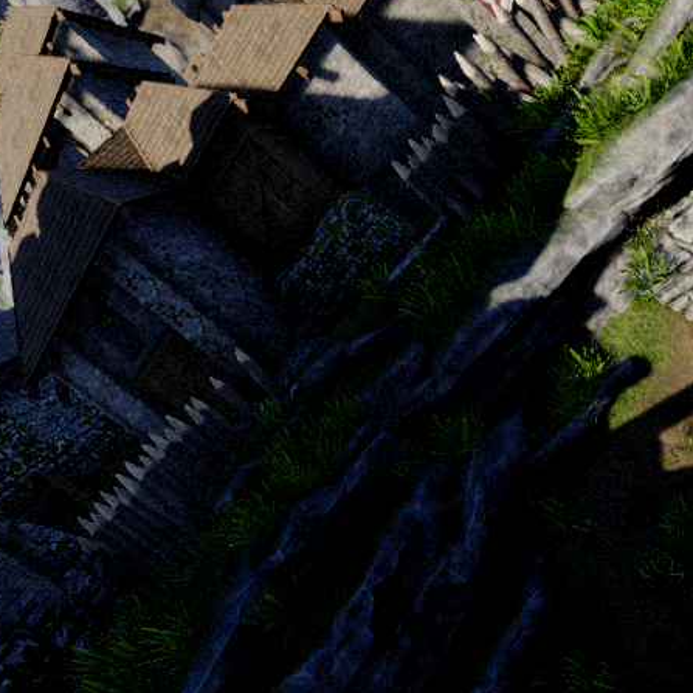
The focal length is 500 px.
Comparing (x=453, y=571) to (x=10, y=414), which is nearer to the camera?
(x=453, y=571)

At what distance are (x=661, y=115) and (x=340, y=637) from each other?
8703 mm

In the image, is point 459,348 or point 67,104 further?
point 67,104

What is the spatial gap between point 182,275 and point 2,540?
7.10 m

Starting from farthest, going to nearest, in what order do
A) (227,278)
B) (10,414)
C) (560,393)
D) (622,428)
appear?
(10,414) → (227,278) → (560,393) → (622,428)

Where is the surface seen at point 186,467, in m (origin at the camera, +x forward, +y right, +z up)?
(10.01, -3.26, -2.50)

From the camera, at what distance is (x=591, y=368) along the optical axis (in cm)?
895

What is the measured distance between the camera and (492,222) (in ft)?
30.7

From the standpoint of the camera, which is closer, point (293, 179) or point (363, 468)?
point (363, 468)

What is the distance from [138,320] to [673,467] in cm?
1286

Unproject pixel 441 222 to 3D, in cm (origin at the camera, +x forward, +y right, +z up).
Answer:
(1177, 221, 285)

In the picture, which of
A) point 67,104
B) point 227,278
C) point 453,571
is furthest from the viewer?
point 67,104

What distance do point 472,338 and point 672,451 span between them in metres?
3.56

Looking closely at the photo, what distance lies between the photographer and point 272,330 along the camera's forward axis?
13665mm

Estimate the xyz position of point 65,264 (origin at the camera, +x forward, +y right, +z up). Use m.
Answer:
(13.63, -7.58, 2.17)

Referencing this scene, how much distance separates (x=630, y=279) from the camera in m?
8.55

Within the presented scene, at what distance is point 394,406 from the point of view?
864 cm

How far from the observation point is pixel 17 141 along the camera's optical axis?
63.1 feet

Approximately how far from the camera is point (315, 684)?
18.5 ft

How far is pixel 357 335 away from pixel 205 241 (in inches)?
277

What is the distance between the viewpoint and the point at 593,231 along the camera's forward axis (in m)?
8.20

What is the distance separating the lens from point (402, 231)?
13.9m

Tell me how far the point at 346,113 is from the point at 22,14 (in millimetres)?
14994
